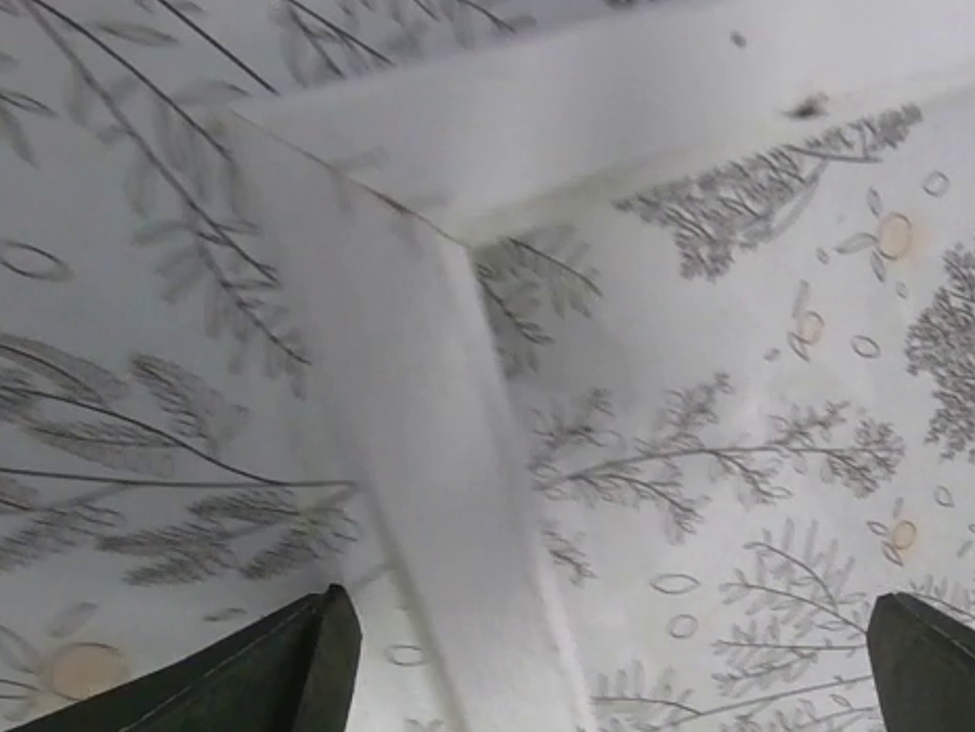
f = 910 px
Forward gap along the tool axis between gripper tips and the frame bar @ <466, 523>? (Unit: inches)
0.6 in
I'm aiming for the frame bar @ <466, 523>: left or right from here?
left
